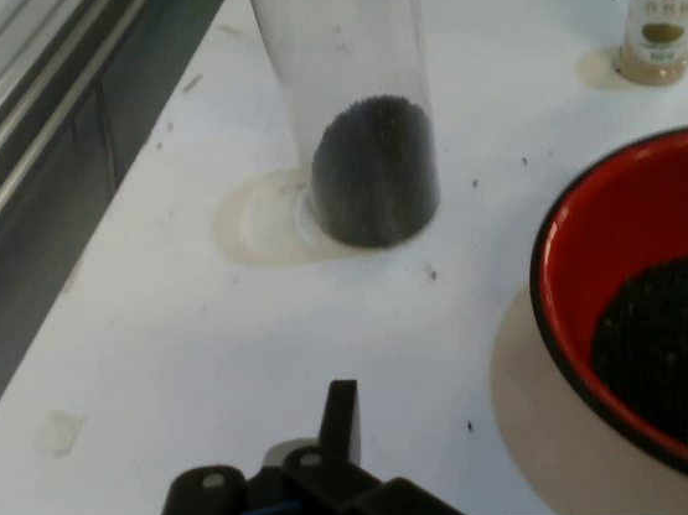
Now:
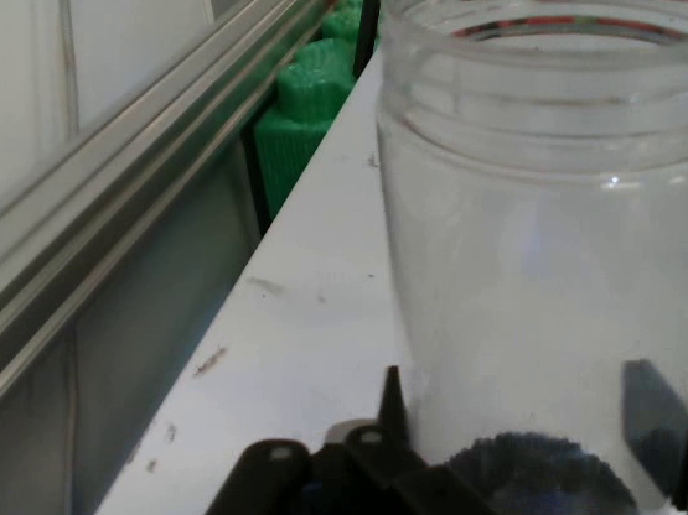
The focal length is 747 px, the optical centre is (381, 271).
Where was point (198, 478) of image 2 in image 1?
[189, 150]
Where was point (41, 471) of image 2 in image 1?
[94, 197]
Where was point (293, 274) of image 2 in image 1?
[248, 21]
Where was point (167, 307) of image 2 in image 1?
[175, 73]
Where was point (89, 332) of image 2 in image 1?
[113, 90]
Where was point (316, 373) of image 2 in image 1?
[263, 86]
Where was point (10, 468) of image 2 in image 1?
[70, 193]
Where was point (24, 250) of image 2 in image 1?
[53, 17]
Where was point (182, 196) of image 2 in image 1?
out of view
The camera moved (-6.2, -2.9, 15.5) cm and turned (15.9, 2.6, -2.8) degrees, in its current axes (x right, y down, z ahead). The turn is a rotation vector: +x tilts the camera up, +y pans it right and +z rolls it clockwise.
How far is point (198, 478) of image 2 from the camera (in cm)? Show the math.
Same point in image 1: (189, 150)
Lens distortion: small
Corrected for the turn = (189, 150) rotated by (-15.9, -2.6, 2.8) degrees = (155, 348)
Shift in y = 348 - 478 = -130 px
Pixels from centre = 348 - 271 = 77 px
Depth = (focal length × move down - pixels from centre × move ahead) / shift = (747 × (-2.9) - 77 × 15.5) / (-130) = (-2166.3 - 1193.5) / (-130) = -3359.8 / (-130) = 25.8 cm
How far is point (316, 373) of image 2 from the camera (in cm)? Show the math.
Same point in image 1: (263, 86)
Lens distortion: small
Corrected for the turn = (263, 86) rotated by (-15.9, -2.6, 2.8) degrees = (236, 290)
Shift in y = 290 - 373 = -83 px
Pixels from centre = 290 - 271 = 19 px
Depth = (focal length × move down - pixels from centre × move ahead) / shift = (747 × (-2.9) - 19 × 15.5) / (-83) = (-2166.3 - 294.5) / (-83) = -2460.8 / (-83) = 29.6 cm
